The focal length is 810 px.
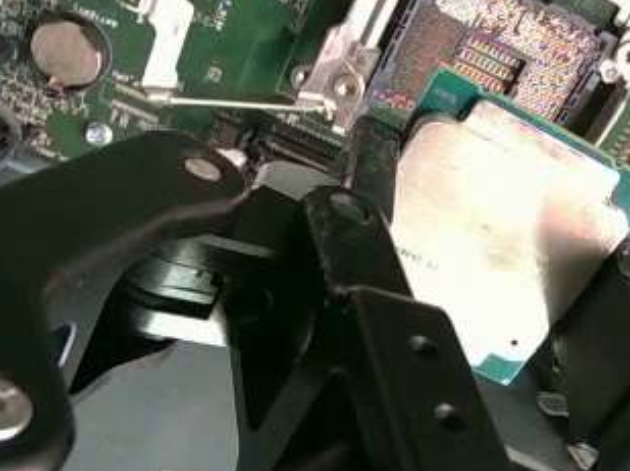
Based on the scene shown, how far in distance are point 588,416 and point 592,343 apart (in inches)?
0.54

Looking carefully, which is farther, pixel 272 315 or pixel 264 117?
pixel 264 117

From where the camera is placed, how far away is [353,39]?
9.24 inches

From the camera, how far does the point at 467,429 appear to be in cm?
7.9

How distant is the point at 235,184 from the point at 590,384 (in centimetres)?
7.1

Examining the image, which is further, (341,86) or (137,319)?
(341,86)

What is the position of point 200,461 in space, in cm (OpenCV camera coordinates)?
(-2.8, 5.6, 20.4)

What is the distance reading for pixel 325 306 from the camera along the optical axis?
0.324ft

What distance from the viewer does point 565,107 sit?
0.240 m

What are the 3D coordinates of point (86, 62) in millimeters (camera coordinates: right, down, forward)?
(-66, -51, 252)

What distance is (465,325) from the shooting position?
0.489 ft

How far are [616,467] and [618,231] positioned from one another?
4.6 cm

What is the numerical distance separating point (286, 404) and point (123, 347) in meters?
0.024

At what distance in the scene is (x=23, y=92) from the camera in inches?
10.49

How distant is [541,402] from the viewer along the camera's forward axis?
27.6 cm

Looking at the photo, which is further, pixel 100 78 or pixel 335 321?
pixel 100 78

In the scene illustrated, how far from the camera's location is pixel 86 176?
3.92 inches

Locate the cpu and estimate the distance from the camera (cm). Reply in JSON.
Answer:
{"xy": [512, 243], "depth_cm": 14.3}
